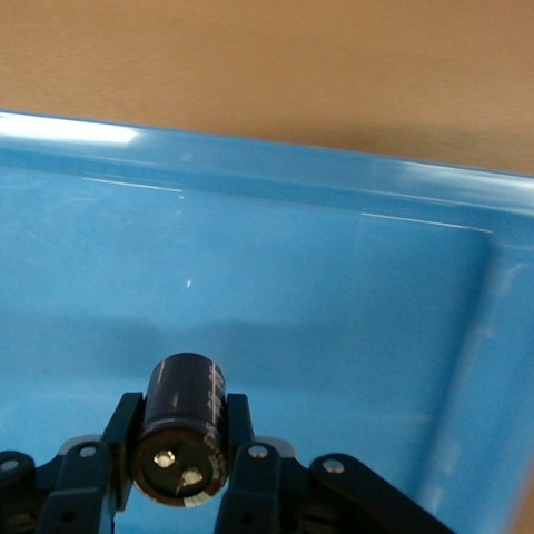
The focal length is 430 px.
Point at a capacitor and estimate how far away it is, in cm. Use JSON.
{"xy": [178, 470], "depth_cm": 12.3}
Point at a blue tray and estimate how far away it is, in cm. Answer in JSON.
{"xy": [37, 256], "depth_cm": 19.8}
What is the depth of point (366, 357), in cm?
20.8
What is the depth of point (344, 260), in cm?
19.6
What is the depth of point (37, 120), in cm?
15.3
